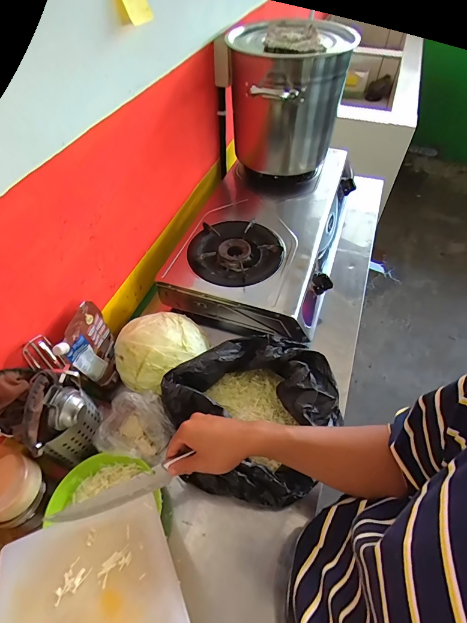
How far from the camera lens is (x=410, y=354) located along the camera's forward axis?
5.276 ft

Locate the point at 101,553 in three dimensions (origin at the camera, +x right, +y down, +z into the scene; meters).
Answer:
(-0.176, 0.322, 0.446)

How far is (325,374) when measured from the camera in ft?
1.979

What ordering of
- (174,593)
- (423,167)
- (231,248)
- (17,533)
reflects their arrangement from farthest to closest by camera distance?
(423,167)
(231,248)
(17,533)
(174,593)

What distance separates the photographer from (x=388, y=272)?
6.467 feet

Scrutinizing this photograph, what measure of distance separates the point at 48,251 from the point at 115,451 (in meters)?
0.340

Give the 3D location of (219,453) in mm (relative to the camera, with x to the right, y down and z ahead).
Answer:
(-19, 192, 456)

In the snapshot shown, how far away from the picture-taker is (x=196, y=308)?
0.774 meters

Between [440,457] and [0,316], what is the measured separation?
0.563 m

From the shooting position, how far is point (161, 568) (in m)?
0.424

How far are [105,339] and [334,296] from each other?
0.591 m

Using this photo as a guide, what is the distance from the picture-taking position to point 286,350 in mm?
626

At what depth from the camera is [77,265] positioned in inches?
23.17

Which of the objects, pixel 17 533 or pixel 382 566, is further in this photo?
pixel 17 533

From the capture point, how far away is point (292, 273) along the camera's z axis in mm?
756

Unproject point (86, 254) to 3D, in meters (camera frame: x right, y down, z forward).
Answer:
(-0.267, -0.104, 0.608)

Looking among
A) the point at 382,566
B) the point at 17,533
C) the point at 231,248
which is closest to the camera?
the point at 382,566

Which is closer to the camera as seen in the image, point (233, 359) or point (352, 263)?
point (233, 359)

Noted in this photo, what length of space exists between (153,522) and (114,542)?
2.13 inches

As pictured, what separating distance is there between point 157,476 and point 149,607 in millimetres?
149

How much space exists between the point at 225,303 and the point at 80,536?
45.7 centimetres

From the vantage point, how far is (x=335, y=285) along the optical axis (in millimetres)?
914

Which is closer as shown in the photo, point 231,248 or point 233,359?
point 233,359
